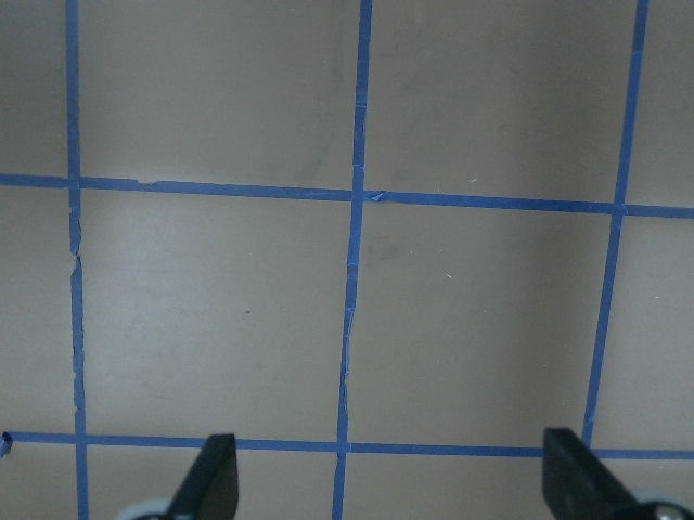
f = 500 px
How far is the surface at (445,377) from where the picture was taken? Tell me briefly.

The depth is 18.5 in.

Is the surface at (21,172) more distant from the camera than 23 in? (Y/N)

N

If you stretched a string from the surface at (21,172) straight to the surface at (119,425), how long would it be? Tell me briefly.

~9.4 in

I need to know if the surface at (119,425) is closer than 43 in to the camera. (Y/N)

Y

